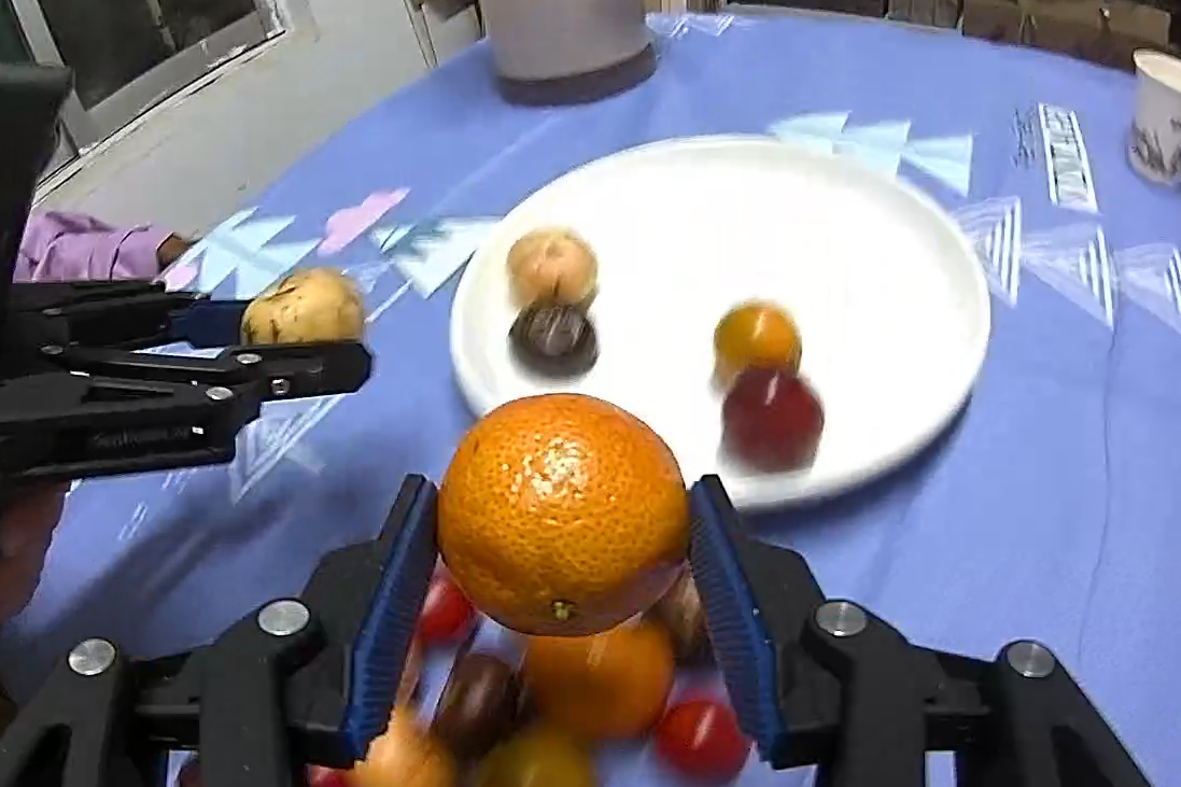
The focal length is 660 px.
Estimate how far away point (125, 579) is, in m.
0.27
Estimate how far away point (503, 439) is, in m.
0.12
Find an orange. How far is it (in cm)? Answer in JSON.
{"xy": [560, 496], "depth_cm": 11.1}
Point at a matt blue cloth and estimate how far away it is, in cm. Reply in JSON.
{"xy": [1110, 487], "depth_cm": 20.0}
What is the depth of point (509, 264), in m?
0.34
